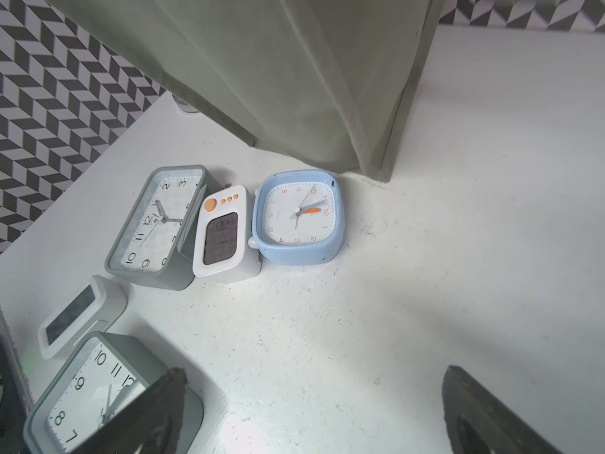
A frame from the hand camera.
**Which of the surface at (0, 326) and the bag at (273, 78) is at the front, depth-wise?**
the bag at (273, 78)

**Which of the surface at (179, 376) and the surface at (239, 209) is at the front, depth-wise?**
the surface at (179, 376)

**Depth estimate for the surface at (540, 159), please.**
26.5 cm

